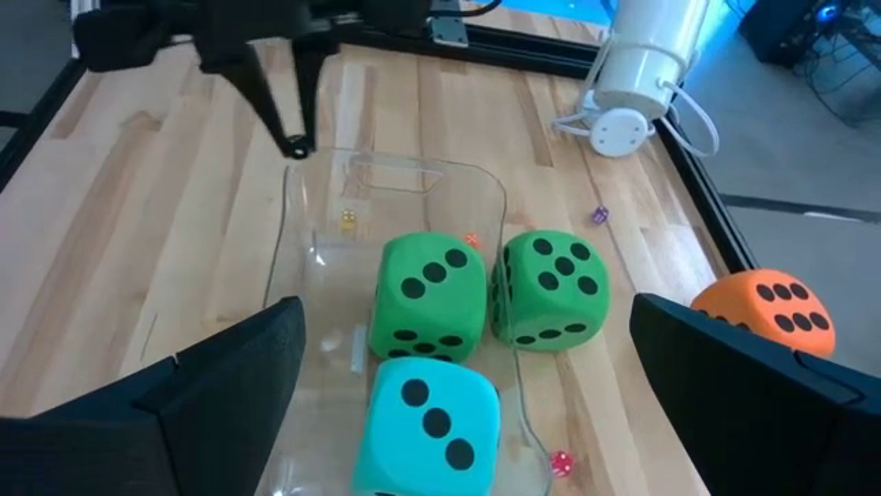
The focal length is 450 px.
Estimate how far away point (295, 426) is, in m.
0.322
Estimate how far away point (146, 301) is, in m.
0.353
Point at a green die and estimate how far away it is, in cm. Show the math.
Pixel: (430, 312)
Edge pixels: (378, 293), (485, 300)
Size in the image = √((485 − 378)² + (300 − 293)²) = 107 px
Physical size ≈ 7.5 cm
Distance from the camera = focal length × physical size / size in the image = 450 × 7.5 / 107 = 31.5 cm
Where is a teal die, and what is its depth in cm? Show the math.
Pixel: (432, 429)
Edge pixels: (365, 426), (500, 426)
Size in the image = 500 − 365 = 135 px
Physical size ≈ 8.0 cm
Distance from the camera = focal length × physical size / size in the image = 450 × 8.0 / 135 = 26.7 cm
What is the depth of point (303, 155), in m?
0.313
